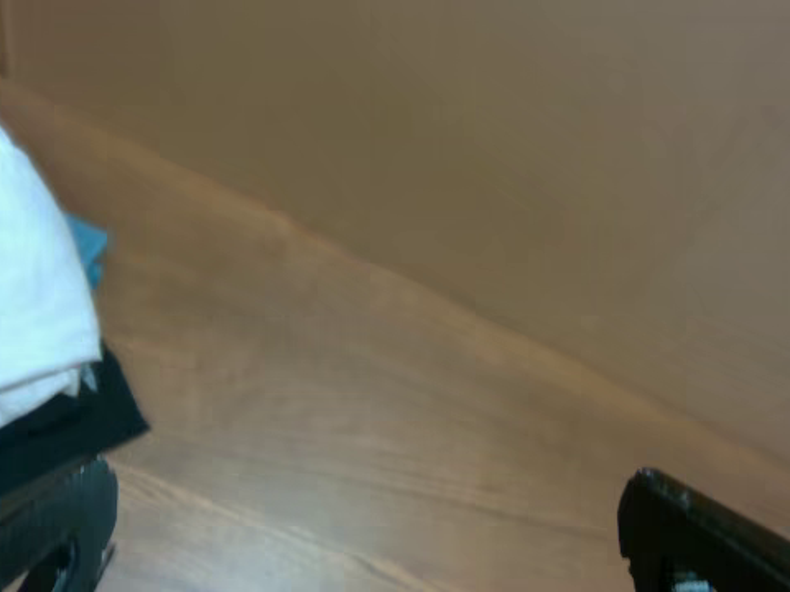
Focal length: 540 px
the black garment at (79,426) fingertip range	0.436 metres
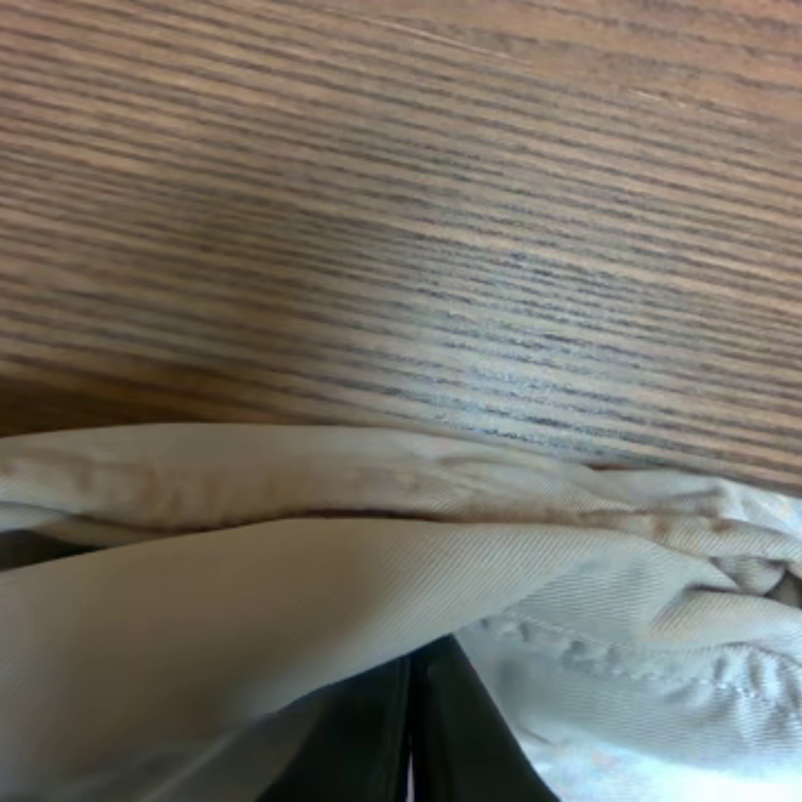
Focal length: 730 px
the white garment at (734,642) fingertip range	0.072 metres
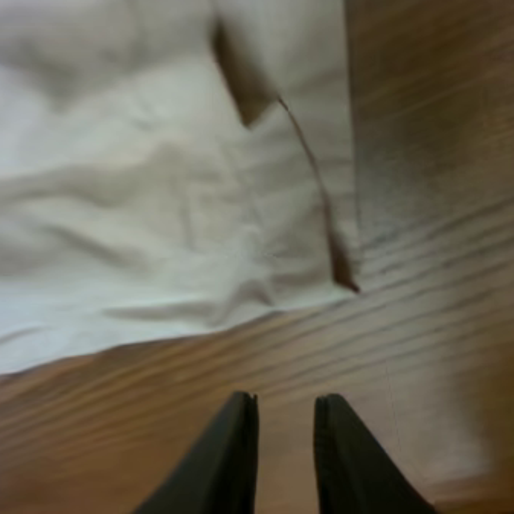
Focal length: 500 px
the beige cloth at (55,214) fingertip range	0.160 metres
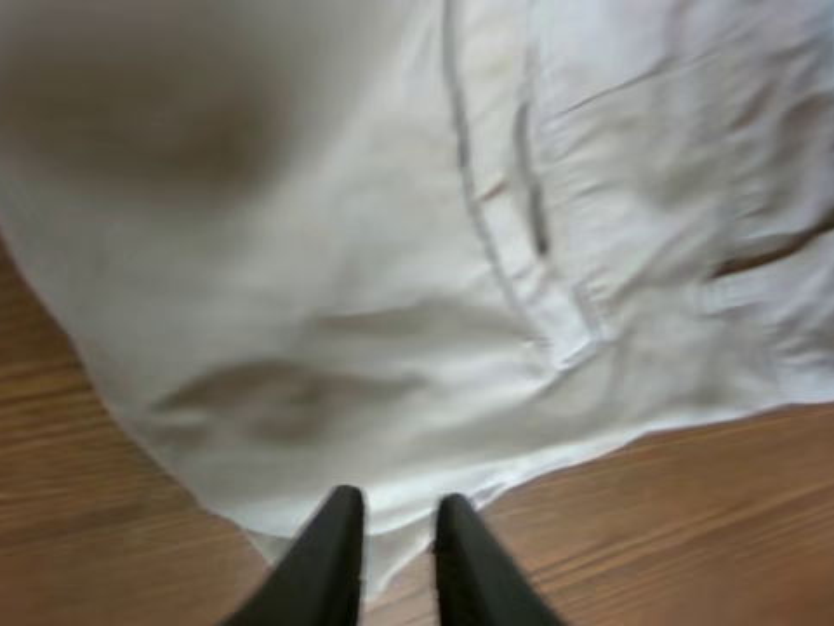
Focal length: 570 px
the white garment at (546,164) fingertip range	0.144 metres
